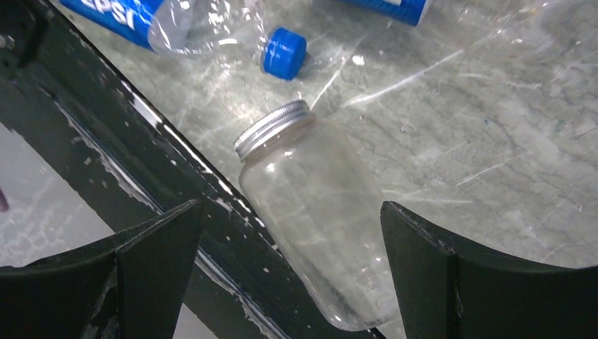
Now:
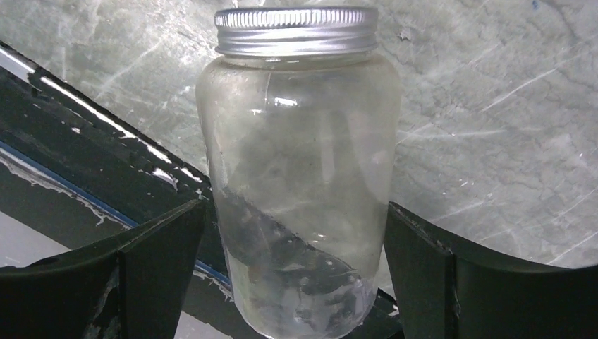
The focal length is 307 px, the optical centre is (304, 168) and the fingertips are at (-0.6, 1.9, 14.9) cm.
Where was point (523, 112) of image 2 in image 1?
[485, 190]
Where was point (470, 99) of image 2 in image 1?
[448, 176]
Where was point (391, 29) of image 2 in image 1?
[396, 124]
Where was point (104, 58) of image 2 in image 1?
[209, 118]
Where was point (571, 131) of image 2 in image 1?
[521, 208]
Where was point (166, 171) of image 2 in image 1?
[226, 200]
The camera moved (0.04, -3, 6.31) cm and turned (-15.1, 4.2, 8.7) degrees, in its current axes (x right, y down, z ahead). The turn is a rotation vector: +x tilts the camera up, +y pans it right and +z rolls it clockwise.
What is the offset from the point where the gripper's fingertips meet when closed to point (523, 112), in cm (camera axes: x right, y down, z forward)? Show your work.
In image 1: (485, 190)
Lens distortion: small
Corrected for the turn = (485, 190) rotated by (15.1, -4.2, -8.7) degrees = (455, 83)
Disparity in x = 455 − 523 = -68 px
Pixels from centre = 455 − 304 = 151 px
Depth = (focal length × move right − pixels from centre × move ahead) ÷ disparity = (307 × 0.04 − 151 × 6.31) ÷ (-68) = (12.28 − 952.81) ÷ (-68) = -940.53 ÷ (-68) = 13.8 cm
Right of the camera ≈ 10.0 cm
Down from the camera ≈ -2.5 cm
Offset = (right, down, depth) − fingertips = (10.0, -2.5, 13.8) − (-0.6, 1.9, 14.9) = (10.6, -4.4, -1.1) cm
Between the fingers? no
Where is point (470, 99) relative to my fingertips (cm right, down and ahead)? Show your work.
In image 1: (448, 176)
Lens distortion: small
Corrected for the turn = (448, 176) rotated by (15.1, -4.2, -8.7) degrees = (420, 74)
Disparity in x = 420 − 470 = -50 px
Pixels from centre = 420 − 304 = 116 px
Depth = (focal length × move right − pixels from centre × move ahead) ÷ disparity = (307 × 0.04 − 116 × 6.31) ÷ (-50) = (12.28 − 731.96) ÷ (-50) = -719.68 ÷ (-50) = 14.4 cm
Right of the camera = (x − centre x) × depth ÷ focal length = (470 − 304) × 14.4 ÷ 307 = 7.8 cm
Down from the camera = (y − centre y) × depth ÷ focal length = (99 − 168) × 14.4 ÷ 307 = -3.2 cm
Offset = (right, down, depth) − fingertips = (7.8, -3.2, 14.4) − (-0.6, 1.9, 14.9) = (8.4, -5.1, -0.5) cm
Between the fingers? no
